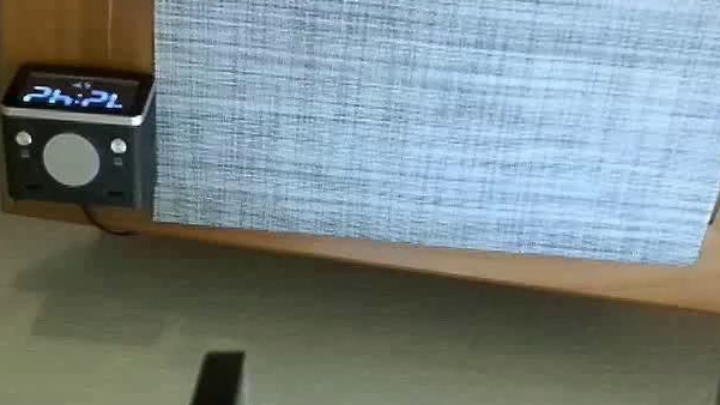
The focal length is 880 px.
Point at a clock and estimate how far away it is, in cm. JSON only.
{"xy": [77, 110], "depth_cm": 60.9}
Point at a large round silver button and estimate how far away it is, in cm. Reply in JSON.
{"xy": [71, 162], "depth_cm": 61.7}
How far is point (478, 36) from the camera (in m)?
0.64
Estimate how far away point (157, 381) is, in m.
0.68
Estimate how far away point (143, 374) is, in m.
0.69
